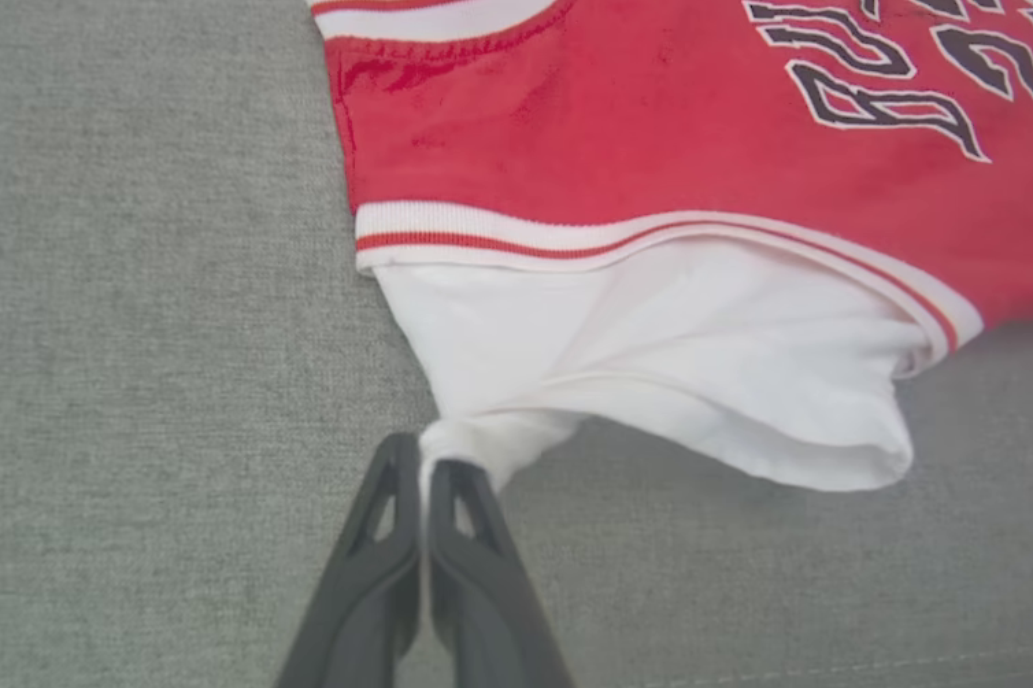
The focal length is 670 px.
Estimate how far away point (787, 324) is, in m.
0.159
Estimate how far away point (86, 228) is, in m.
0.169
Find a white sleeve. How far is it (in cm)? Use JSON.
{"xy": [673, 357], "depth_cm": 15.0}
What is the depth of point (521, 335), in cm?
16.5
